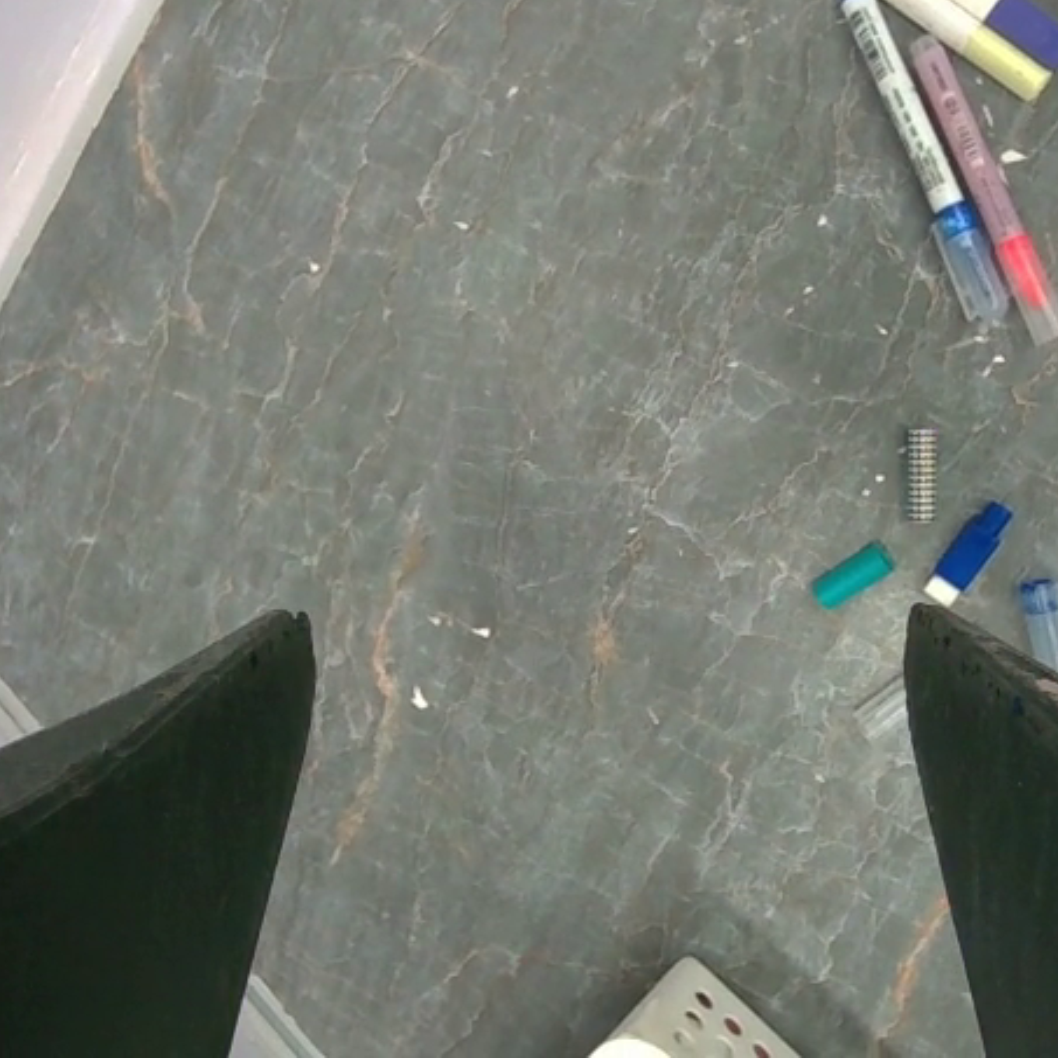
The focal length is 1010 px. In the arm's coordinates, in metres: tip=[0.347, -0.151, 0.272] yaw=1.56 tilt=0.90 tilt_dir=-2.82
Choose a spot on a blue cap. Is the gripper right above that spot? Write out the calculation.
Blue cap: pixel (970, 554)
Going straight down, the gripper lands at: (865, 519)
Gap right in the picture ≈ 0.039 m
Gap up in the picture ≈ -0.012 m
Picture right, in the arm's axes = (cos(yaw), sin(yaw)) = (cos(1.56), sin(1.56)) = (0.011, 1.000)
Picture up, in the arm's axes = (-sin(yaw), cos(yaw)) = (-1.000, 0.011)
Move = gap right · picture right + gap up · picture up = 0.039 · (0.011, 1.000) + (-0.012) · (-1.000, 0.011) = (0.012, 0.039) m
New position = tip + move = (0.347, -0.151) + (0.012, 0.039) = (0.359, -0.112) m
Distance to move = √(0.012² + 0.039²) = 0.041 m
Lined up (within 0.02 m)? 0.041 ≥ 0.02, so no
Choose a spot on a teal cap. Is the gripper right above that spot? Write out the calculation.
Teal cap: pixel (853, 571)
Going straight down, the gripper lands at: (865, 519)
Gap right in the picture ≈ -0.004 m
Gap up in the picture ≈ -0.019 m
Picture right, in the arm's axes = (cos(yaw), sin(yaw)) = (cos(1.56), sin(1.56)) = (0.011, 1.000)
Picture up, in the arm's axes = (-sin(yaw), cos(yaw)) = (-1.000, 0.011)
Move = gap right · picture right + gap up · picture up = -0.004 · (0.011, 1.000) + (-0.019) · (-1.000, 0.011) = (0.019, -0.004) m
New position = tip + move = (0.347, -0.151) + (0.019, -0.004) = (0.366, -0.155) m
Distance to move = √(0.019² + (-0.004)²) = 0.019 m
Lined up (within 0.02 m)? 0.019 < 0.02, so yes
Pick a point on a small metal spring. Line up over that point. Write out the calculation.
Small metal spring: pixel (923, 475)
Going straight down, the gripper lands at: (865, 519)
Gap right in the picture ≈ 0.022 m
Gap up in the picture ≈ 0.017 m
Picture right, in the arm's axes = (cos(yaw), sin(yaw)) = (cos(1.56), sin(1.56)) = (0.011, 1.000)
Picture up, in the arm's axes = (-sin(yaw), cos(yaw)) = (-1.000, 0.011)
Move = gap right · picture right + gap up · picture up = 0.022 · (0.011, 1.000) + 0.017 · (-1.000, 0.011) = (-0.017, 0.022) m
New position = tip + move = (0.347, -0.151) + (-0.017, 0.022) = (0.330, -0.129) m
Distance to move = √((-0.017)² + 0.022²) = 0.028 m
Lined up before moving (within 0.02 m)? 0.028 ≥ 0.02, so no
